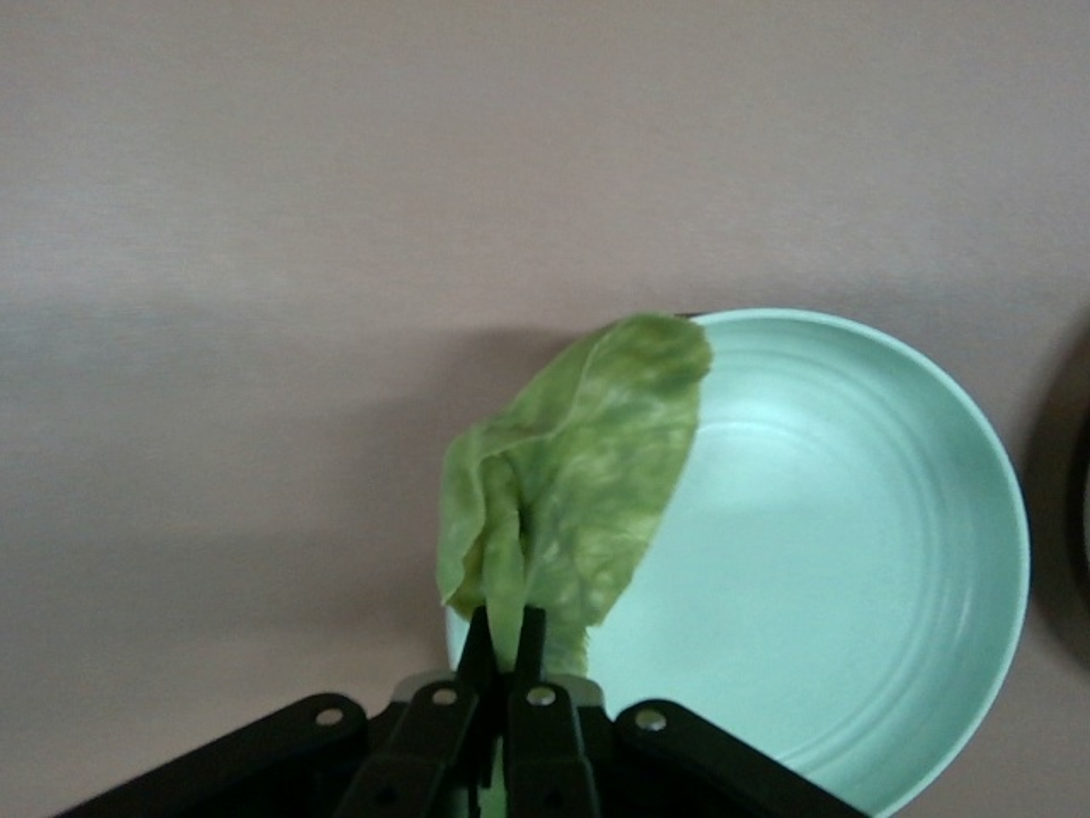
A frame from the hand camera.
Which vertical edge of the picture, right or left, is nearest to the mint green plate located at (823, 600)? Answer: right
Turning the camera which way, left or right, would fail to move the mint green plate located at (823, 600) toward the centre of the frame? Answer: left
